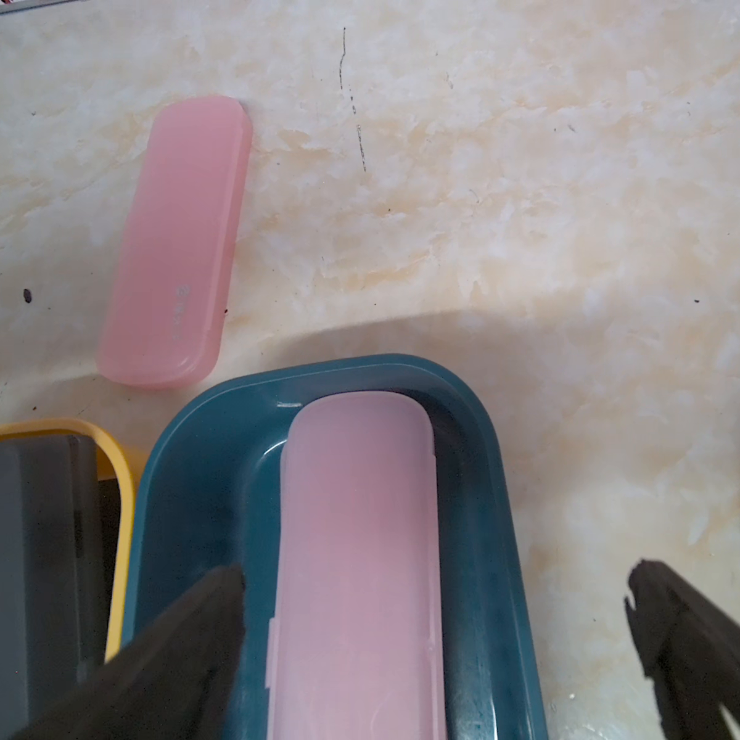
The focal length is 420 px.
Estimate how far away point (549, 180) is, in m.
0.302
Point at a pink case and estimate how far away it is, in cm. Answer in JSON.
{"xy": [163, 327], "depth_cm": 27.7}
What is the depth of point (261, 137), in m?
0.342
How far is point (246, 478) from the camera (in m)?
0.251
